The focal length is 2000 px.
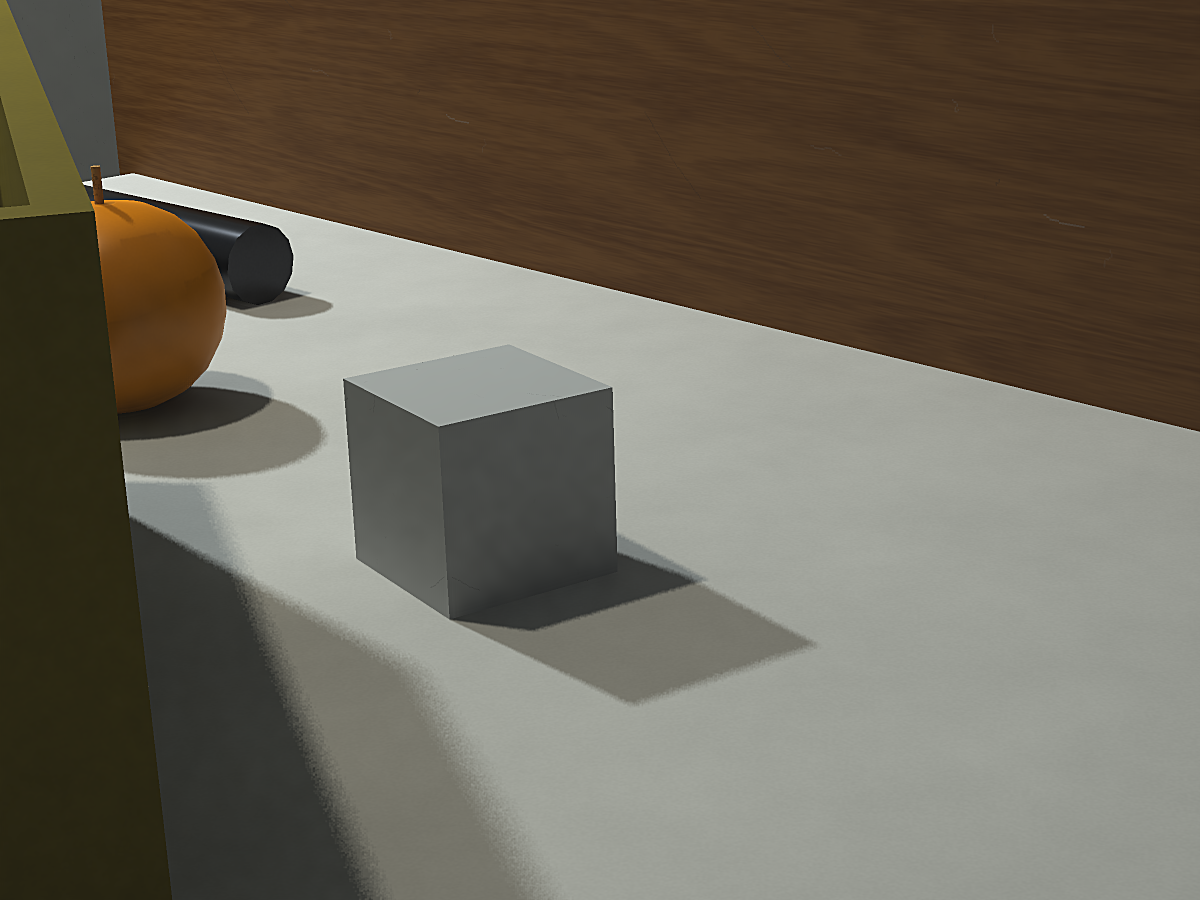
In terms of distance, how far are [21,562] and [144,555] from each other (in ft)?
0.71

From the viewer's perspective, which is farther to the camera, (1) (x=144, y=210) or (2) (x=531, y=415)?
(1) (x=144, y=210)

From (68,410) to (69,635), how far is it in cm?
2.8

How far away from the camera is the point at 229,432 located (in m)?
0.53

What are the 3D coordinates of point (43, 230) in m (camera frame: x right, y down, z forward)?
(-0.063, -0.025, 0.227)

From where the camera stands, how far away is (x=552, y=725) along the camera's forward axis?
367 mm

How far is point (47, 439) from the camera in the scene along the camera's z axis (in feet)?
0.77

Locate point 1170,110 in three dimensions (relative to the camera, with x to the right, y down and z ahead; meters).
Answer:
(0.141, -0.084, 0.496)

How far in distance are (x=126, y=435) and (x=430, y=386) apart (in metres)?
0.14

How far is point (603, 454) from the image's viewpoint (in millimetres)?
424

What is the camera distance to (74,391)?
0.23 m

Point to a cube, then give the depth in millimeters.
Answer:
(482, 477), 409 millimeters

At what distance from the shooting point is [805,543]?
447mm

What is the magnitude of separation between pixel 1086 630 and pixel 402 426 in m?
0.14

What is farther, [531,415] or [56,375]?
[531,415]

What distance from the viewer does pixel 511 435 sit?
0.41m

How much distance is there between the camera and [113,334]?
20.54 inches

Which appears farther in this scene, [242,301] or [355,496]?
[242,301]
